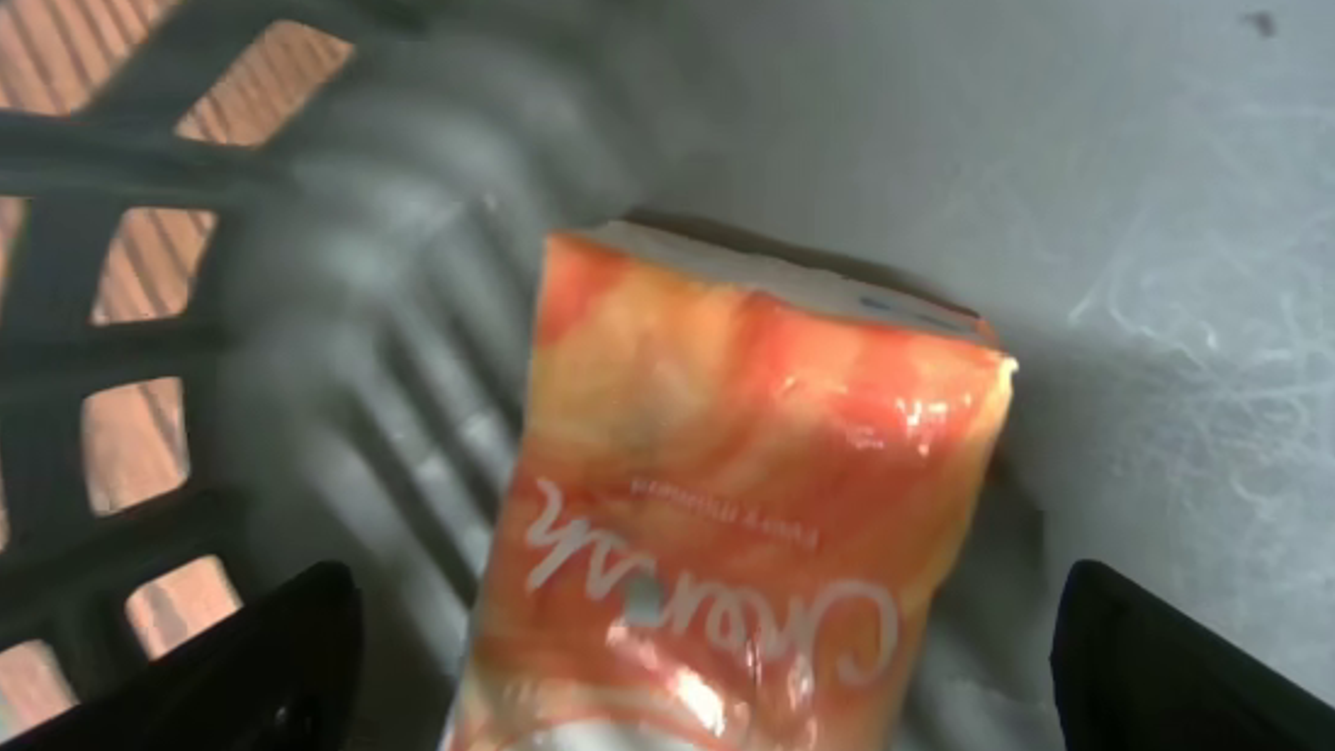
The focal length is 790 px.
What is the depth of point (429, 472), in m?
0.121
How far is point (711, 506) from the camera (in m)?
0.079
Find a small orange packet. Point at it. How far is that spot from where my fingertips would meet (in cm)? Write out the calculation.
Where the fingertips would meet: at (691, 608), depth ≈ 9.5 cm
Small orange packet: at (767, 402), depth ≈ 7.8 cm
Forward = object depth - fingertip depth = 7.8 - 9.5 = -1.7 cm
Right of the fingertips ≈ 0.8 cm
Down from the fingertips ≈ -2.6 cm
Total distance = sqrt(forward^2 + right^2 + down^2) = sqrt((-1.7)^2 + 0.8^2 + (-2.6)^2) = 3.2 cm
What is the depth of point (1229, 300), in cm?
9.6
